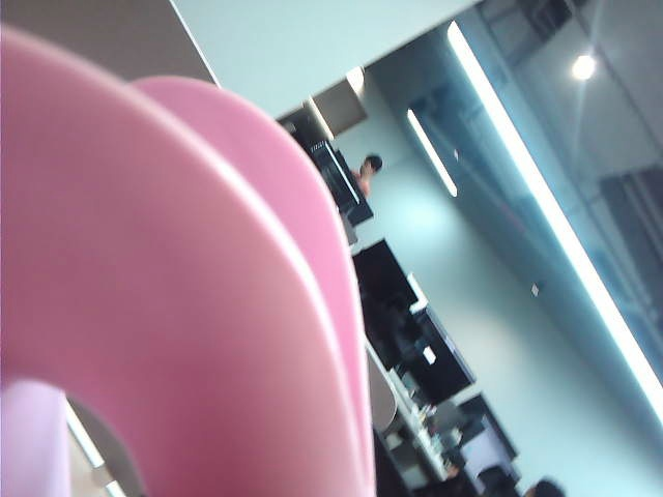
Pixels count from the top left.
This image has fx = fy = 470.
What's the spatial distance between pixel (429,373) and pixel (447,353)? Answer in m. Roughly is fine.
About 0.2 m, straight-line.

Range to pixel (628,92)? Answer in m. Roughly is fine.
Depth: 2.9 m.

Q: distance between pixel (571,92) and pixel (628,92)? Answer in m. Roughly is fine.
Looks like 0.5 m.

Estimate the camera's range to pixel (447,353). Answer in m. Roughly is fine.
Estimated at 3.7 m.

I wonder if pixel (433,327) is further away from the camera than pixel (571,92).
yes

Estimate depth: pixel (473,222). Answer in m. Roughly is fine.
I'd estimate 5.0 m.

